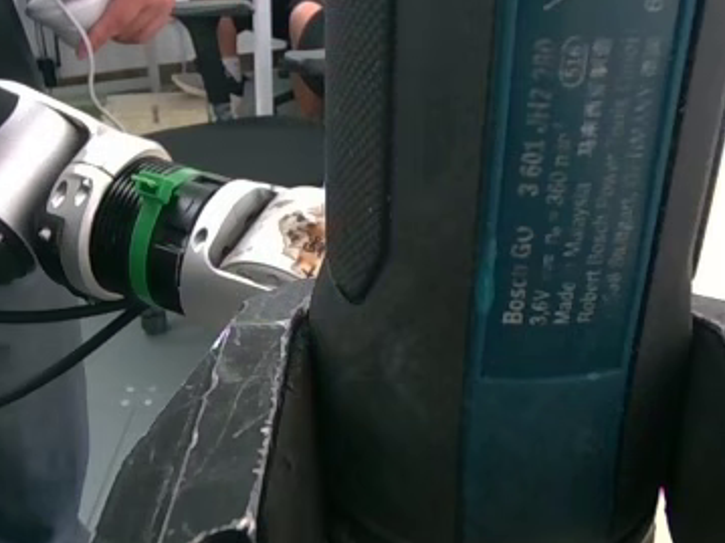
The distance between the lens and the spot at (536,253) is 6.3 cm.
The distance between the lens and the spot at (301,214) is 28.2 cm.
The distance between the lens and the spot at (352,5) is 6.2 cm.
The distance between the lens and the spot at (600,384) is 7.0 cm.
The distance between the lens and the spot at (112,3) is 65.0 cm.
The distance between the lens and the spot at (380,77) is 6.2 cm.
